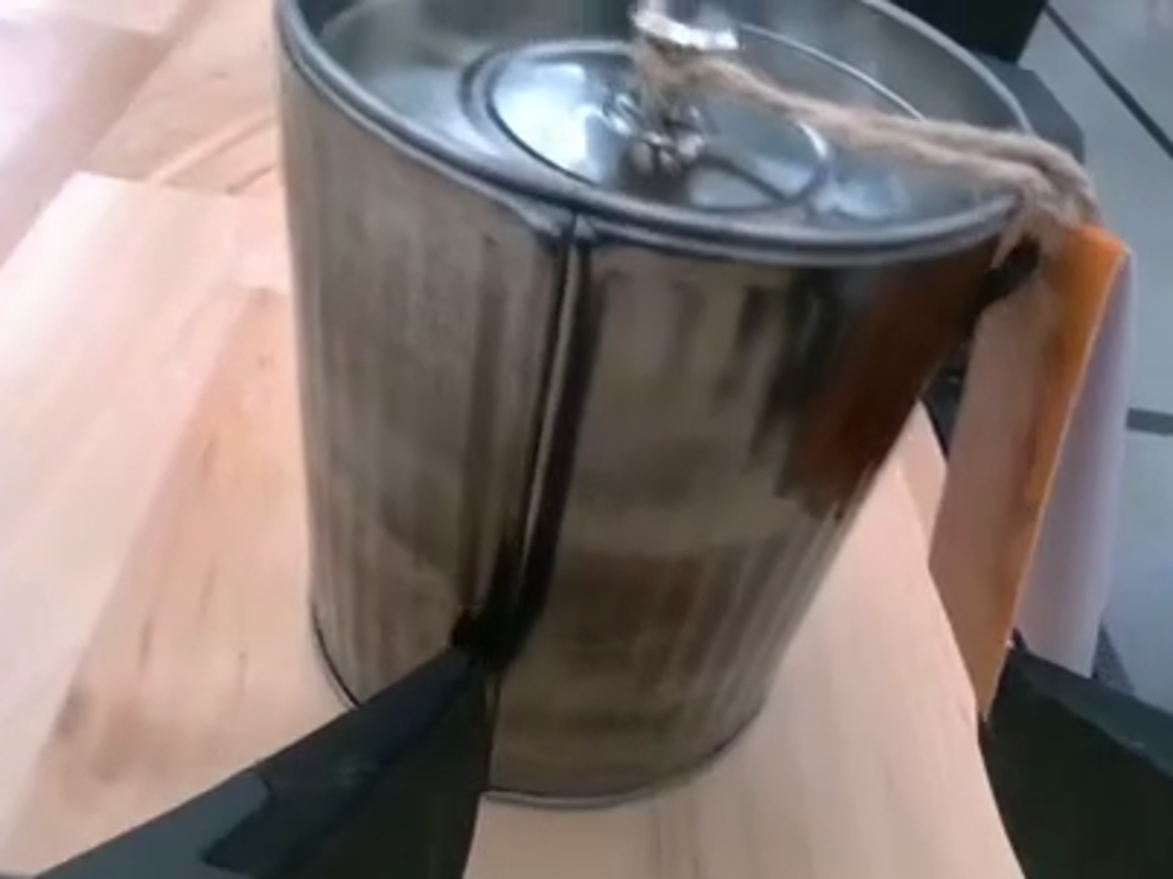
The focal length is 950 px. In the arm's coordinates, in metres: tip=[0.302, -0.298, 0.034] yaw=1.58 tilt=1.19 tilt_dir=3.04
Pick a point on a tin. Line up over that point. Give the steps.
Tin: at (734, 699)
Spot straight below the gripper: (660, 853)
Offset right in the picture ≈ 0.006 m
Offset up in the picture ≈ 0.016 m
Picture right, in the arm's axes = (cos(yaw), sin(yaw)) = (cos(1.58), sin(1.58)) = (-0.009, 1.000)
Picture up, in the arm's axes = (-sin(yaw), cos(yaw)) = (-1.000, -0.009)
Move = offset right · picture right + offset up · picture up = 0.006 · (-0.009, 1.000) + 0.016 · (-1.000, -0.009) = (-0.016, 0.006) m
Goal = tip + move = (0.302, -0.298) + (-0.016, 0.006) = (0.286, -0.292) m
Distance to move = √((-0.016)² + 0.006²) = 0.017 m
Lined up before moving (within 0.02 m)? 0.017 < 0.02, so yes
